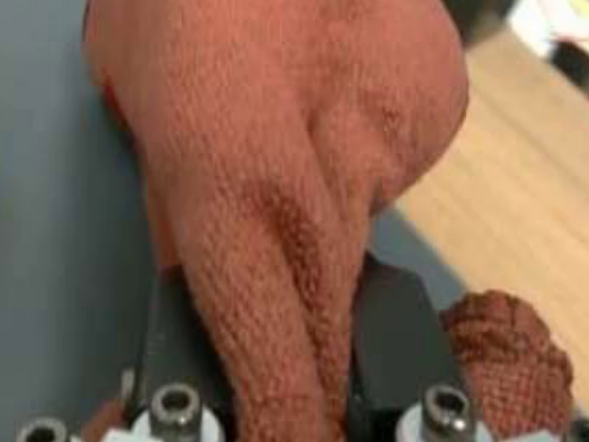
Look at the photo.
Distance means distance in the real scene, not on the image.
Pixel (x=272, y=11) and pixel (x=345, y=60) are 1.6 centimetres apart.
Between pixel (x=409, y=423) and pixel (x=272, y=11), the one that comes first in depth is pixel (x=409, y=423).
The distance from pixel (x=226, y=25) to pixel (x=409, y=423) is 6.1 centimetres.
